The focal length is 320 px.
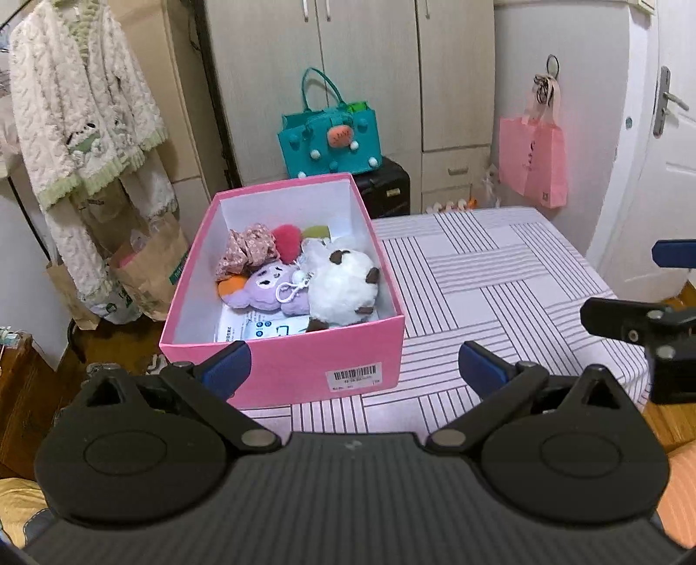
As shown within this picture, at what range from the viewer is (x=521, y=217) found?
0.548 meters

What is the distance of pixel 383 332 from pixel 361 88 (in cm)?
102.5

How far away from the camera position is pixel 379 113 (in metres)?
1.090

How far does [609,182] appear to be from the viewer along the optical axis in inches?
26.83

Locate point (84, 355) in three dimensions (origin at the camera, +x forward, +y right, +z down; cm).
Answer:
(112.5, -128.2, 42.3)

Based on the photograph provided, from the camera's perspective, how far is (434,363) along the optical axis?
13.09 inches

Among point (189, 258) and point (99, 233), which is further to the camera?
point (99, 233)

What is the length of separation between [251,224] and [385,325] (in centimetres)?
32.3

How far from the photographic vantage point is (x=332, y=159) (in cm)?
96.4

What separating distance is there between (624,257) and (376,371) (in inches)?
44.50

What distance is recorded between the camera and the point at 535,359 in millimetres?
316

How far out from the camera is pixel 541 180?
0.906 m

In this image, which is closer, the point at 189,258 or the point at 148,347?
the point at 189,258

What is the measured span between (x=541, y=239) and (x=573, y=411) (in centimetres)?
52.3

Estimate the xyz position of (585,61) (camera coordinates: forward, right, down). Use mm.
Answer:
(613, 684, -604)

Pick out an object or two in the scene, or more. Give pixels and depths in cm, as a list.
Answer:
- white plush sheep (342,289): 32.8 cm
- purple plush (270,289): 38.6 cm
- pink box (279,374): 26.4 cm
- floral fabric scrunchie (248,250): 39.8 cm
- red pom-pom (287,241): 46.2 cm
- flat printed packet (261,328): 35.6 cm

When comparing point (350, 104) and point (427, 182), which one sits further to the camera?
point (427, 182)

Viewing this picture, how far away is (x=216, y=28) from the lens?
76.1 centimetres
